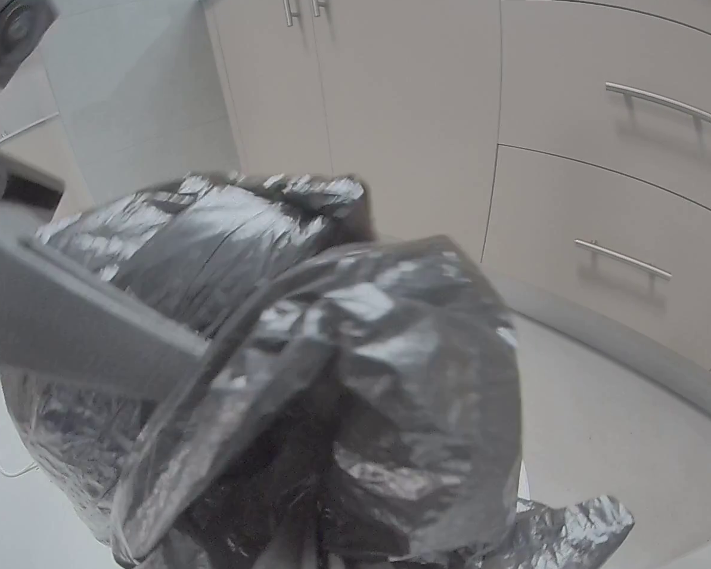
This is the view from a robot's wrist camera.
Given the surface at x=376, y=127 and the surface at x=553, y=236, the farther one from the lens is the surface at x=376, y=127.
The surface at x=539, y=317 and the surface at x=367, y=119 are 52.9 centimeters apart.
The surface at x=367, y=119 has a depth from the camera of 60.1 centimeters.
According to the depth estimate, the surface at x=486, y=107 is 45.0 centimeters from the camera.
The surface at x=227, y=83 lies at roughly 80.1 centimeters from the camera.
